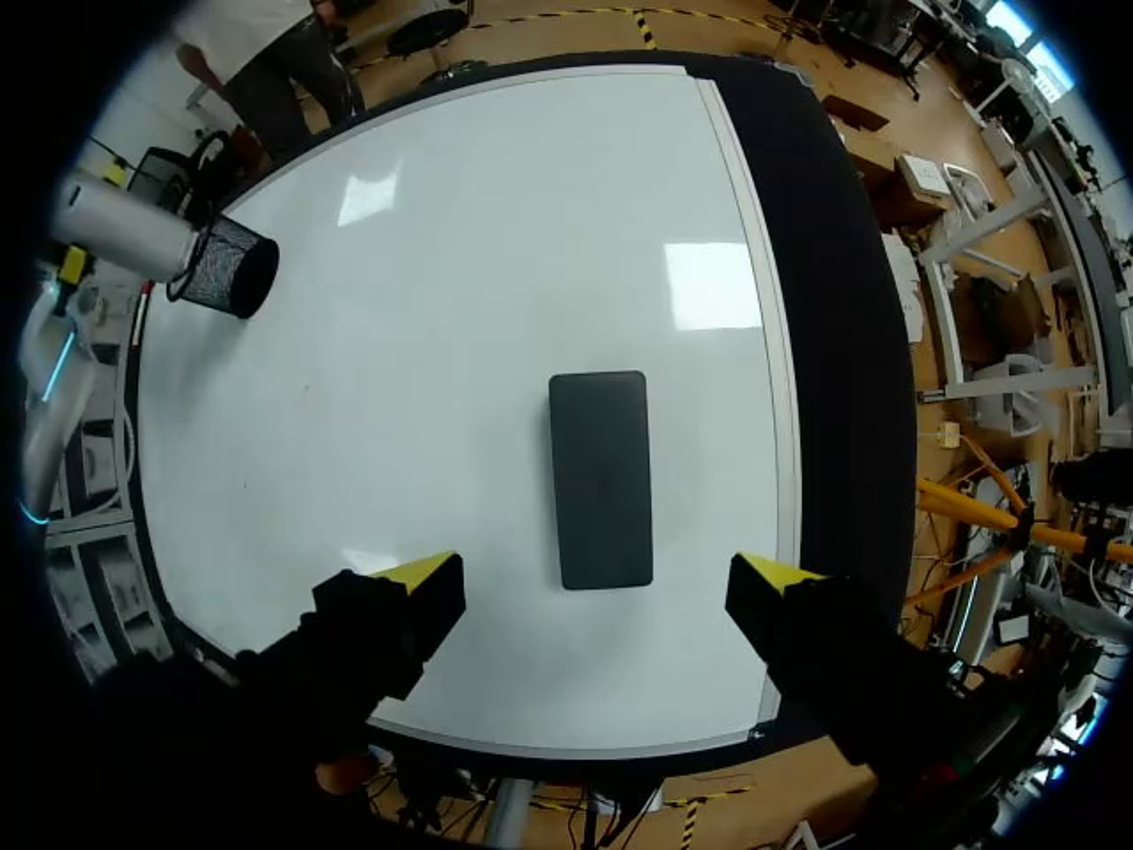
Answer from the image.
The eraser at (x=599, y=475) has a width of 47 millimeters.
Measured end to end, the eraser at (x=599, y=475) is approximately 108 millimeters.
